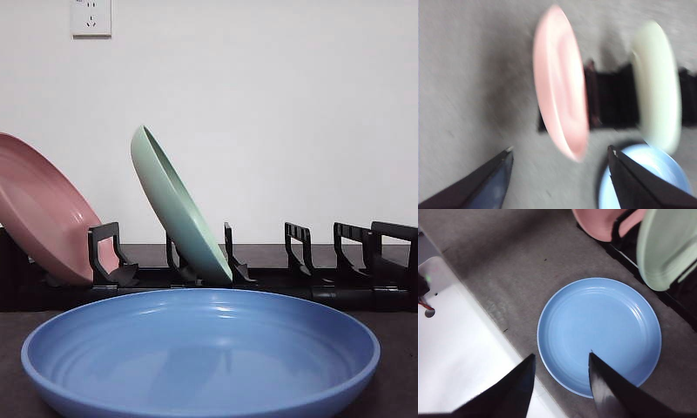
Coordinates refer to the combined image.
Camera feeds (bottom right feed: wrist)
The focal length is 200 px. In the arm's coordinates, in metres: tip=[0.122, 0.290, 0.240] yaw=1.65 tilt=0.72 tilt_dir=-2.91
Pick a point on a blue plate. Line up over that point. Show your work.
Blue plate: at (598, 335)
Where the gripper would land: (576, 373)
Gap right in the image ~ 0.039 m
Gap up in the image ~ 0.063 m
Image right, in the arm's axes = (cos(yaw), sin(yaw)) = (cos(1.65), sin(1.65)) = (-0.079, 0.997)
Image up, in the arm's axes = (-sin(yaw), cos(yaw)) = (-0.997, -0.079)
Move = gap right * image right + gap up * image up = 0.039 * (-0.079, 0.997) + 0.063 * (-0.997, -0.079) = (-0.066, 0.034) m
New position = tip + move = (0.122, 0.290) + (-0.066, 0.034) = (0.056, 0.324) m
Distance to move = sqrt((-0.066)**2 + 0.034**2) = 0.074 m
Already lined up (within 0.02 m)? 0.074 >= 0.02, so no
